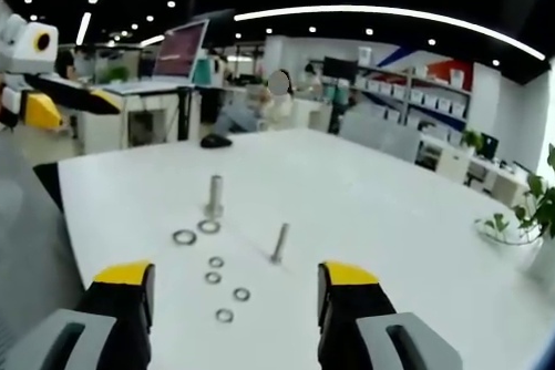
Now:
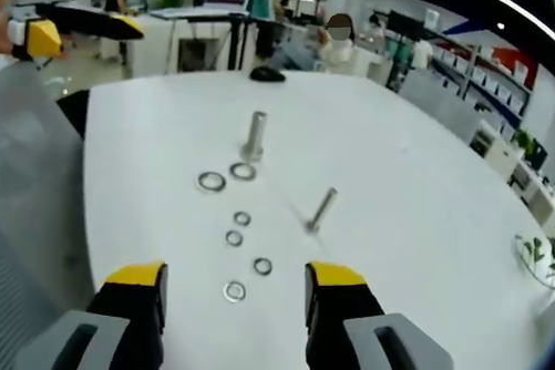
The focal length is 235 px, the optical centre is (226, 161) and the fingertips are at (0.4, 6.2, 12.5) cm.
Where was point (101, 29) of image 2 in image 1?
[80, 104]
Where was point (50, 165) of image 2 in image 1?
[37, 234]
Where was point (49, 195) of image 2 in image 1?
[34, 269]
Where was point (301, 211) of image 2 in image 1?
[264, 248]
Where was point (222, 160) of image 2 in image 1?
[189, 219]
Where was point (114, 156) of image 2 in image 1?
[95, 225]
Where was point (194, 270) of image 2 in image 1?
[185, 306]
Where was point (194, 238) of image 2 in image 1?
[179, 282]
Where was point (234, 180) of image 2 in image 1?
[203, 234]
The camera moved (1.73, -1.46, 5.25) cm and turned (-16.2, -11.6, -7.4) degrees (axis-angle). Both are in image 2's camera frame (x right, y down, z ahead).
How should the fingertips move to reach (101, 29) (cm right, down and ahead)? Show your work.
Match in image 1: (80, 104)
Lens distortion: too large to triangulate
Depth by eye ≈ 19.4 cm
Right of the camera ≈ -13.3 cm
Down from the camera ≈ -14.1 cm
Offset = (right, down, depth) − fingertips = (-13.3, -14.1, 19.4) − (0.4, 6.2, 12.5) = (-13.7, -20.3, 6.9) cm
Would closing now pinch that exact spot? no
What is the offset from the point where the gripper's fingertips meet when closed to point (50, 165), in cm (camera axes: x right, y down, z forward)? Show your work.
Match in image 1: (37, 234)
Lens distortion: too large to triangulate
Depth by eye ≈ 23.6 cm
Right of the camera ≈ -22.3 cm
Down from the camera ≈ 0.5 cm
Offset = (right, down, depth) − fingertips = (-22.3, 0.5, 23.6) − (0.4, 6.2, 12.5) = (-22.7, -5.7, 11.1) cm
Would closing now pinch that exact spot? no
